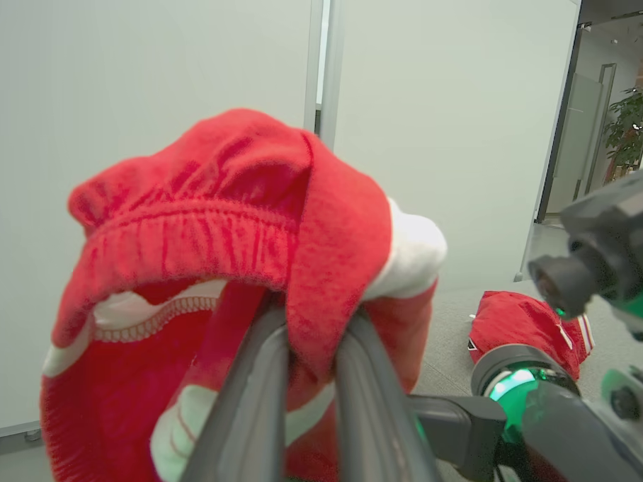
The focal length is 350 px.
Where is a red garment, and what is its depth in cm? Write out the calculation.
Location: (526, 325)
Endpoints: (472, 324), (591, 343)
Span in pixels = sqrt((591 - 472)**2 + (343 - 324)**2) = 121 px
True span ~ 16.1 cm
Distance from the camera = focal length * true span / span in pixels = 350 * 16.1 / 121 = 46.6 cm
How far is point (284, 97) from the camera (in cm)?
75.9
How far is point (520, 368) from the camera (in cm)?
15.1
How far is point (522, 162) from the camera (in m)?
1.25
